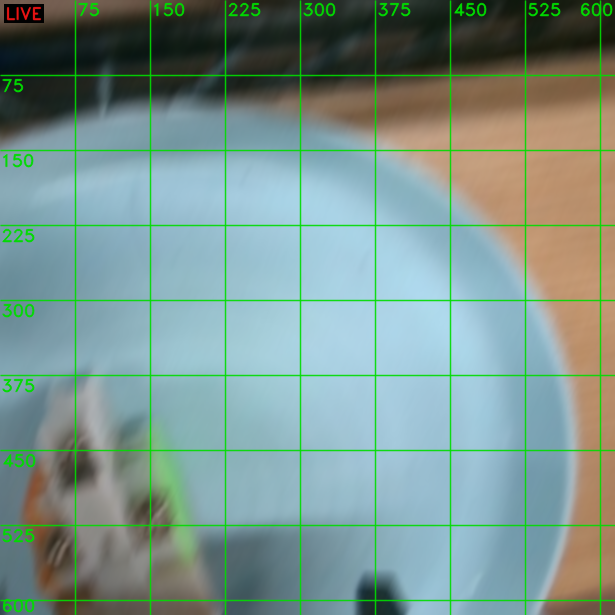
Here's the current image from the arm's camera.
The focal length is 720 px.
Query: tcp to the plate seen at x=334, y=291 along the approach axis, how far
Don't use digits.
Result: Two centimetres.
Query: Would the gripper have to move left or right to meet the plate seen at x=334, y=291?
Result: Right.
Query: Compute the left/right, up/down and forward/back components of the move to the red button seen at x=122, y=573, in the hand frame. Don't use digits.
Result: Left one centimetre, up two centimetres, back two centimetres.
